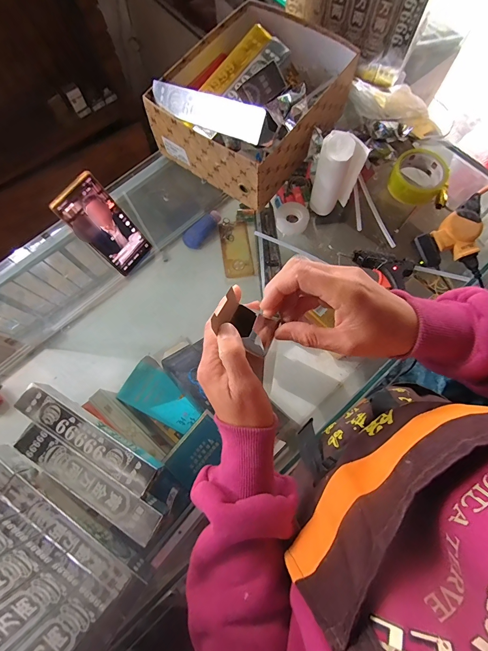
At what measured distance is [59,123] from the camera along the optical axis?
114.0cm

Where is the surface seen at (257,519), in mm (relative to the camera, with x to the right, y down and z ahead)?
(10, 154, 245)

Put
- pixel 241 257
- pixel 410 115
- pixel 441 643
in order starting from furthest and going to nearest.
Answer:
pixel 241 257 → pixel 410 115 → pixel 441 643

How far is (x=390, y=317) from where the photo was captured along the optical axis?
9.48 inches

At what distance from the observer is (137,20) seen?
4.007ft

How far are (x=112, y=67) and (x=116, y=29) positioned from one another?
0.33 meters

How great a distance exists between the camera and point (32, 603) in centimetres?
30.7

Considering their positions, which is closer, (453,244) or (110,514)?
(110,514)

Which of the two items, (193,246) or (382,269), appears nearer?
(382,269)

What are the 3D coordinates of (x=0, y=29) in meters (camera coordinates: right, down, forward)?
(-0.794, -0.965, 1.009)

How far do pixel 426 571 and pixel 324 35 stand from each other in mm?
728

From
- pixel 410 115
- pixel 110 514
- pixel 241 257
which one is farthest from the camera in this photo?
pixel 241 257

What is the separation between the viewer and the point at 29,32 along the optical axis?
39.89 inches

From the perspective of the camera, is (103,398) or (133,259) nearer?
(133,259)

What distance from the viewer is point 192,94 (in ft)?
1.49

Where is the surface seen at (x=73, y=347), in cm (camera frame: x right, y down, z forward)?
(-40.2, 5.2, 72.8)

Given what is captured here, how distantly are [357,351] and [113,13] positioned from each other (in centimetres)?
168.9

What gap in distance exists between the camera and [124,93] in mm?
1171

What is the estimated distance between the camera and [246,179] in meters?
0.50

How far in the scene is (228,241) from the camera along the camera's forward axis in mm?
797

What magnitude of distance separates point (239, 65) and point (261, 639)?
2.420 ft

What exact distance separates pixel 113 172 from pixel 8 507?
1295 mm

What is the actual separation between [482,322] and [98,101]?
143.4 centimetres
